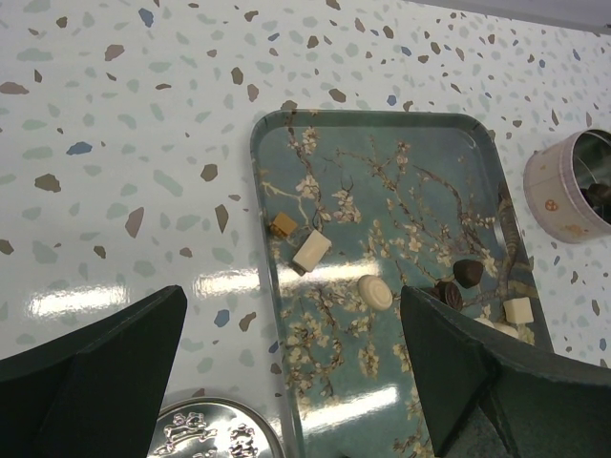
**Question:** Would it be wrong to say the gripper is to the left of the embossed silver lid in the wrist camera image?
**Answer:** yes

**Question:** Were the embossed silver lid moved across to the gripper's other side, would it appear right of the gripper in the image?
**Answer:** yes

